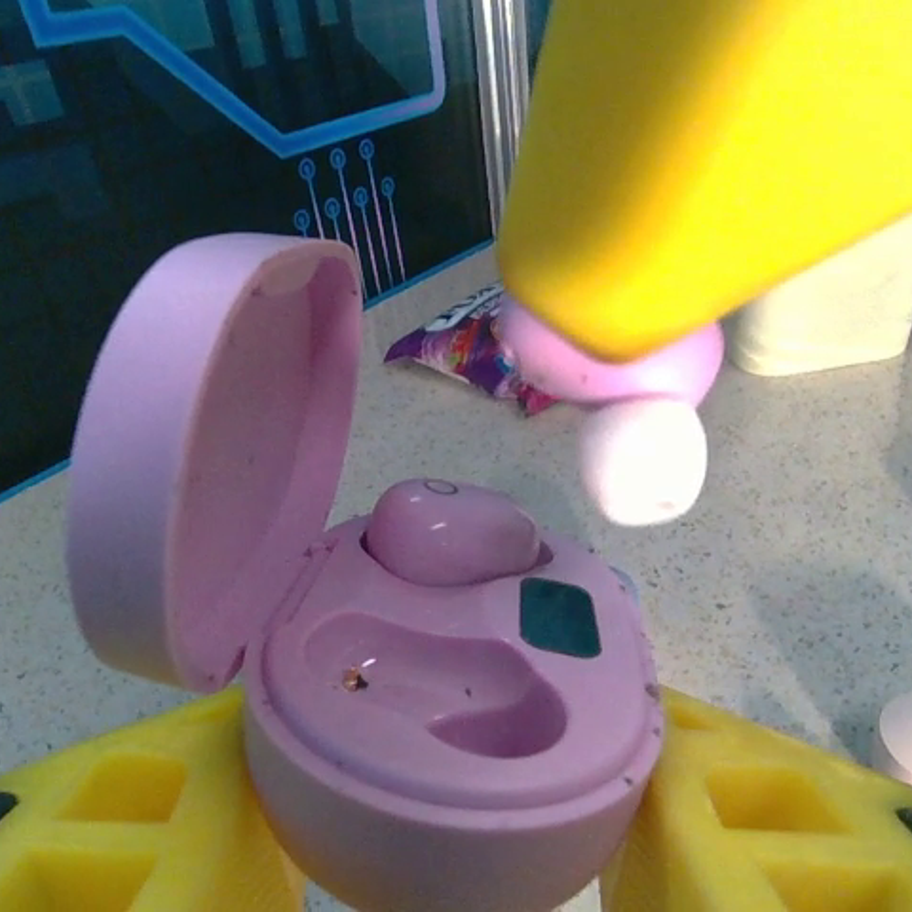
**To line the earbud at pixel 436,532 up vertically with the lid in the picture, must the earbud at pixel 436,532 slide to the left?
(A) yes
(B) no**
A

**If I push the lid from its right side, will it move toward the centre or away from the centre of the photo?
(A) away from the centre
(B) toward the centre**
A

